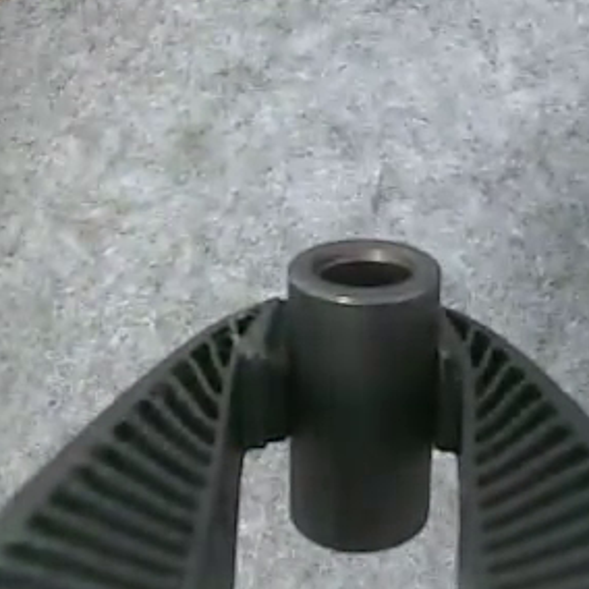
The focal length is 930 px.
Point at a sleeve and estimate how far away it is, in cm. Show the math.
Location: (361, 426)
Edge pixels: (363, 239), (363, 550)
Size in pixels = 550 - 239 = 311 px
Real size ≈ 4.3 cm
Distance = focal length · real size / size in pixels = 930 · 4.3 / 311 = 12.9 cm
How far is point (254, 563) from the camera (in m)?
0.226
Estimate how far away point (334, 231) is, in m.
0.260
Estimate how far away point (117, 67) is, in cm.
30.3
